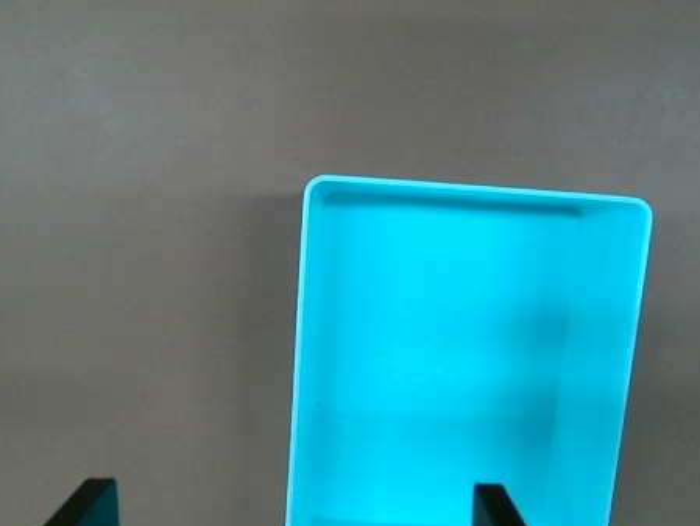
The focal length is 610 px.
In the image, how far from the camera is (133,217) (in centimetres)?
51.5

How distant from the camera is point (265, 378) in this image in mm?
533

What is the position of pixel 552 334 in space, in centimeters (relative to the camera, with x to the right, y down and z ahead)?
(17.8, 6.3, 53.2)

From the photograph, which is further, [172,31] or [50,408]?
[50,408]

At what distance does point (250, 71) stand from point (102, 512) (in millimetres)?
424

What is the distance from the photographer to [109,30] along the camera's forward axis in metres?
0.497

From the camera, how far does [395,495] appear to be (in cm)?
54.9

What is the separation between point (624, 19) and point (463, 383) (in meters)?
0.333

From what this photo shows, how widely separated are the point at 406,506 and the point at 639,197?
34.3 centimetres

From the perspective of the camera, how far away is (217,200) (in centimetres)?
51.4

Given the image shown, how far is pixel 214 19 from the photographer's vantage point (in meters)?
0.497

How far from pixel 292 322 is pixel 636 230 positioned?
0.930 ft

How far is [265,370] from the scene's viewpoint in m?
0.532

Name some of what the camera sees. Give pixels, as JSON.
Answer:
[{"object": "bin", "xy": [477, 197]}]

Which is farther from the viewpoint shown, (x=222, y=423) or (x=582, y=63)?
(x=222, y=423)

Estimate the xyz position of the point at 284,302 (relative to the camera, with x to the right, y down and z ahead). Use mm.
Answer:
(-57, 34, 525)

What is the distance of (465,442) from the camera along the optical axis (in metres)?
0.543

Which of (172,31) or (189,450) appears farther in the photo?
(189,450)
